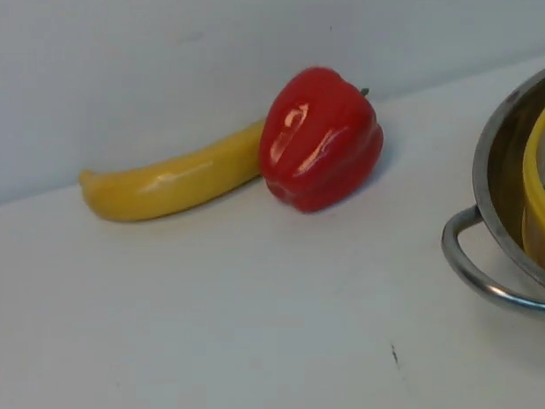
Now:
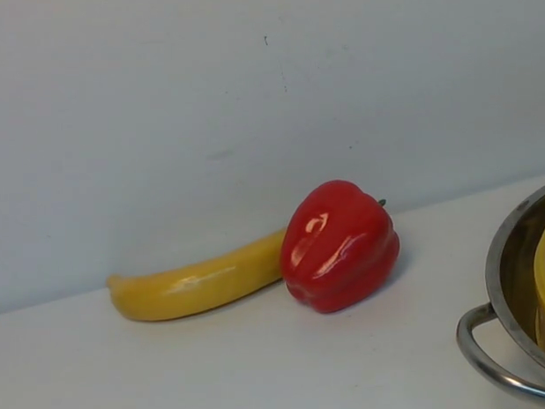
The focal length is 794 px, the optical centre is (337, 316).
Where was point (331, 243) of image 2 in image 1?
[311, 138]
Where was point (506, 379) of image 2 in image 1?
[491, 289]
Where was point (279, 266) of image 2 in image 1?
[257, 162]
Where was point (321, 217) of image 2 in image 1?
[301, 109]
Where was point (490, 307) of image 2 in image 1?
[477, 210]
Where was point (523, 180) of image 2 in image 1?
[514, 65]
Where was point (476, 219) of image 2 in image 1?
[464, 108]
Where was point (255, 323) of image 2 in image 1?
[234, 222]
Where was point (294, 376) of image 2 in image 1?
[275, 279]
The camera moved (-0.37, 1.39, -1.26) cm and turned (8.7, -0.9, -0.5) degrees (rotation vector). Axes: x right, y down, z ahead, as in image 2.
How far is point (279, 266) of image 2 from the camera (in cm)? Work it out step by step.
Match in image 1: (257, 162)
Lens distortion: small
With the camera's turn undone = (257, 162) rotated by (-8.7, 0.9, 0.5) degrees = (272, 284)
Shift in y = 284 − 266 = 18 px
Pixels from centre = 284 − 316 = -32 px
Depth = (focal length × move down − pixels from centre × move ahead) ÷ shift = (794 × 1.39 − (-32) × (-1.26)) ÷ 18 = (1103.66 − 40.32) ÷ 18 = 1063.34 ÷ 18 = 59.1 cm
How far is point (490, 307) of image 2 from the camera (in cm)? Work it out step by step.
Match in image 1: (477, 210)
Lens distortion: small
With the camera's turn undone = (477, 210) rotated by (-8.7, 0.9, 0.5) degrees = (489, 332)
Shift in y = 332 − 307 = 25 px
Pixels from centre = 332 − 316 = 16 px
Depth = (focal length × move down − pixels from centre × move ahead) ÷ shift = (794 × 1.39 − 16 × (-1.26)) ÷ 25 = (1103.66 − (-20.16)) ÷ 25 = 1123.82 ÷ 25 = 45.0 cm
